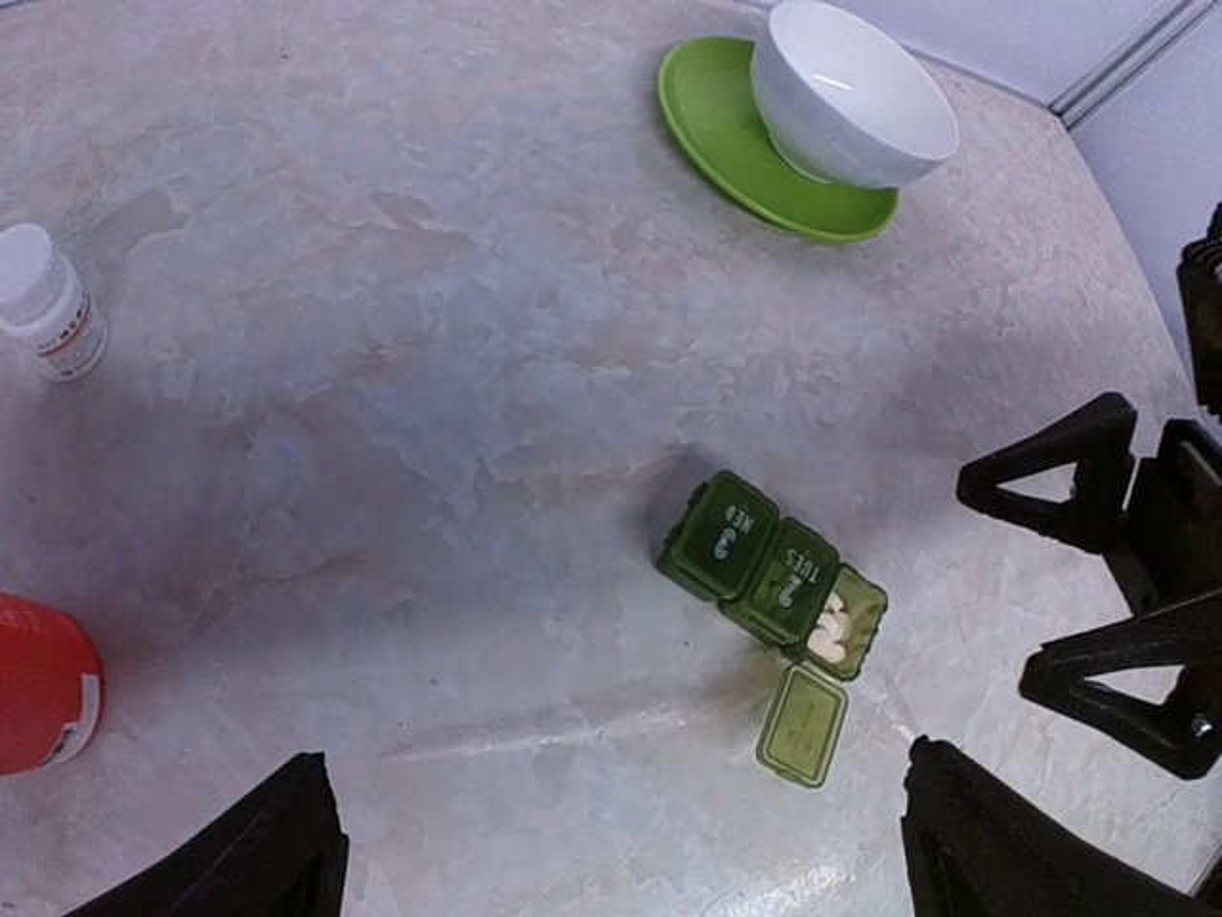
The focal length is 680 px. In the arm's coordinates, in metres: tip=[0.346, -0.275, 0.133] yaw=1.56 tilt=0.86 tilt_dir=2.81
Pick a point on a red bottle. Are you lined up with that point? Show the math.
Red bottle: at (48, 658)
Spot straight below the gripper: (490, 743)
Offset right in the image ≈ -0.133 m
Offset up in the image ≈ 0.014 m
Image right, in the arm's axes = (cos(yaw), sin(yaw)) = (cos(1.56), sin(1.56)) = (0.011, 1.000)
Image up, in the arm's axes = (-sin(yaw), cos(yaw)) = (-1.000, 0.011)
Move = offset right * image right + offset up * image up = -0.133 * (0.011, 1.000) + 0.014 * (-1.000, 0.011) = (-0.015, -0.133) m
Target = tip + move = (0.346, -0.275) + (-0.015, -0.133) = (0.331, -0.408) m
Distance to move = sqrt((-0.015)^2 + (-0.133)^2) = 0.134 m
Lined up (within 0.02 m)? 0.134 >= 0.02, so no
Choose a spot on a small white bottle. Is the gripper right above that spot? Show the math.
Small white bottle: at (48, 314)
Spot straight below the gripper: (490, 743)
Offset right in the image ≈ -0.158 m
Offset up in the image ≈ 0.115 m
Image right, in the arm's axes = (cos(yaw), sin(yaw)) = (cos(1.56), sin(1.56)) = (0.011, 1.000)
Image up, in the arm's axes = (-sin(yaw), cos(yaw)) = (-1.000, 0.011)
Move = offset right * image right + offset up * image up = -0.158 * (0.011, 1.000) + 0.115 * (-1.000, 0.011) = (-0.117, -0.157) m
Target = tip + move = (0.346, -0.275) + (-0.117, -0.157) = (0.229, -0.432) m
Distance to move = sqrt((-0.117)^2 + (-0.157)^2) = 0.196 m
Lined up (within 0.02 m)? 0.196 >= 0.02, so no
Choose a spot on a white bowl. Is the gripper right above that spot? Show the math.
White bowl: at (833, 67)
Spot straight below the gripper: (490, 743)
Offset right in the image ≈ 0.161 m
Offset up in the image ≈ 0.332 m
Image right, in the arm's axes = (cos(yaw), sin(yaw)) = (cos(1.56), sin(1.56)) = (0.011, 1.000)
Image up, in the arm's axes = (-sin(yaw), cos(yaw)) = (-1.000, 0.011)
Move = offset right * image right + offset up * image up = 0.161 * (0.011, 1.000) + 0.332 * (-1.000, 0.011) = (-0.330, 0.165) m
Target = tip + move = (0.346, -0.275) + (-0.330, 0.165) = (0.016, -0.110) m
Distance to move = sqrt((-0.330)^2 + 0.165^2) = 0.369 m
Lined up (within 0.02 m)? 0.369 >= 0.02, so no
